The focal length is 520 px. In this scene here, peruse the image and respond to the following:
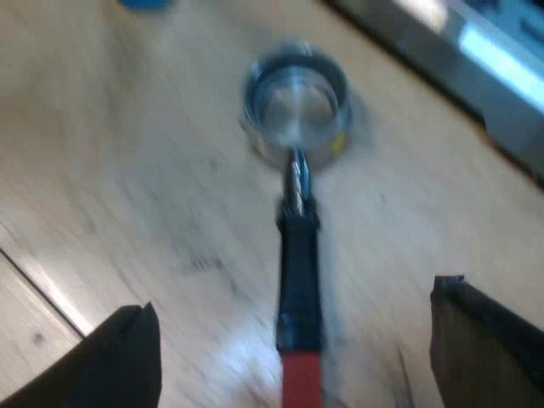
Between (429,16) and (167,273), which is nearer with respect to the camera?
(429,16)

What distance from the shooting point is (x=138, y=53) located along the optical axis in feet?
1.104

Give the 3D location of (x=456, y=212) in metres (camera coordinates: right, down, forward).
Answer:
(0.105, 0.000, 0.310)

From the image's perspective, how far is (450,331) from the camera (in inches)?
3.99

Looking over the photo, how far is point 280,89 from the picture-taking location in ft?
1.008

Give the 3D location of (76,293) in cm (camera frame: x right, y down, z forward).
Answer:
(-11.8, 4.7, 30.3)

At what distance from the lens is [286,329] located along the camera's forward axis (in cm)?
26.8

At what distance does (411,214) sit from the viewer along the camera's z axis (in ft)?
1.019

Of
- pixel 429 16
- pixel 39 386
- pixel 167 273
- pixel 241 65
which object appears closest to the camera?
pixel 39 386

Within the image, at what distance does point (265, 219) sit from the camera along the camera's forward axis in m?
0.311

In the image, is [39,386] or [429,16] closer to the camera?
[39,386]

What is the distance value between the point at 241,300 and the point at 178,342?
0.042m

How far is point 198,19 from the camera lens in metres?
0.341

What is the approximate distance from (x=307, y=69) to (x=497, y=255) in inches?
6.09

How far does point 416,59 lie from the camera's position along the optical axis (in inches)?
11.90

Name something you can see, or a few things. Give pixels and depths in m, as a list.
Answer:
- holder (296, 102): 0.308 m

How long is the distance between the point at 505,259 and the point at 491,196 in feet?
0.125

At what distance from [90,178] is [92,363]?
25.3 centimetres
